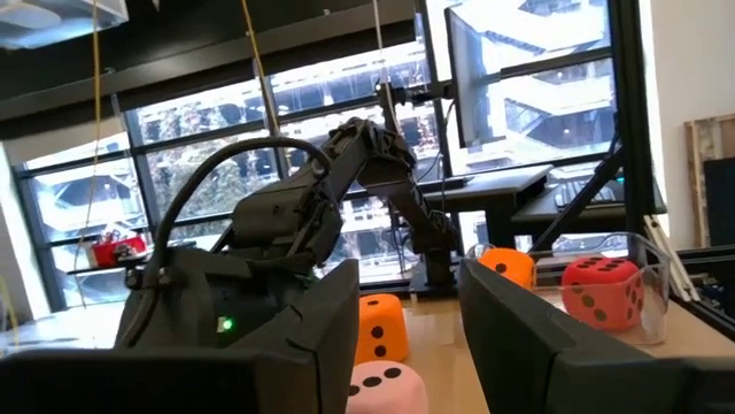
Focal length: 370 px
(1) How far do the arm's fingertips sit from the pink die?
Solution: 26.4 centimeters
